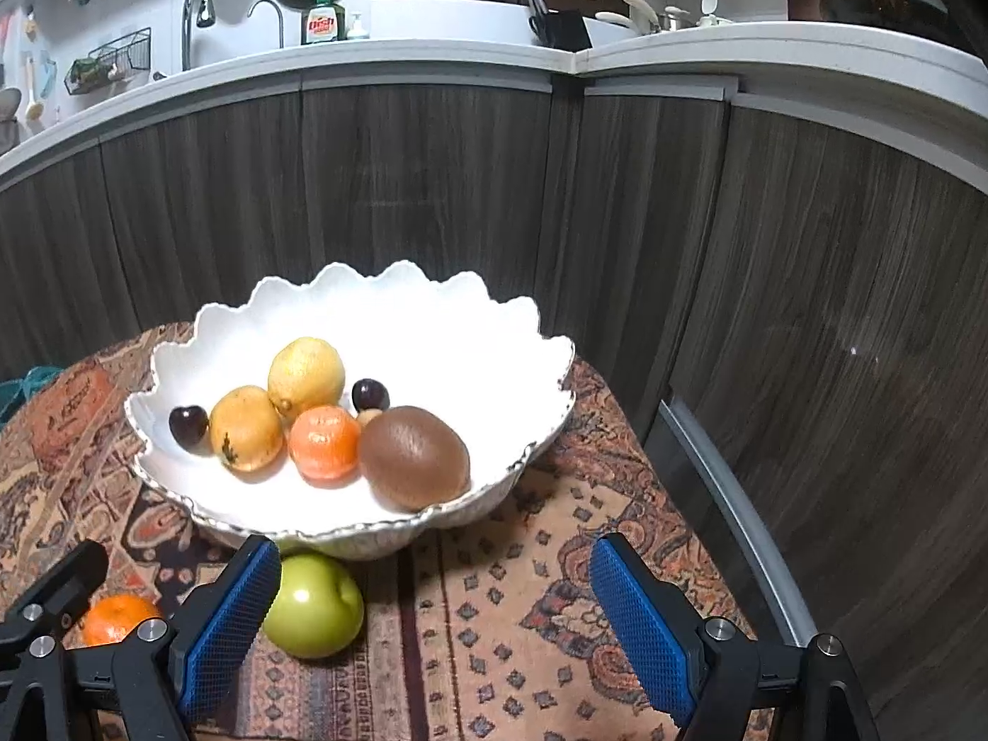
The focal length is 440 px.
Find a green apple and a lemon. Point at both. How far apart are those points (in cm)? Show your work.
Green apple: at (315, 615), depth ≈ 16.1 cm
Lemon: at (307, 372), depth ≈ 26.9 cm
Offset across the image ≈ 11.4 cm
Depth offset = 26.9 - 16.1 = 10.8 cm
Distance = sqrt(offset across the image^2 + depth offset^2) = sqrt(11.4^2 + 10.8^2) = 15.7 cm
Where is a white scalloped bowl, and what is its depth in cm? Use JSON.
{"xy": [453, 353], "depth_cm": 34.4}
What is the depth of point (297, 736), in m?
0.147
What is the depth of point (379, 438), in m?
0.226
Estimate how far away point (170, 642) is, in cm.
6.4
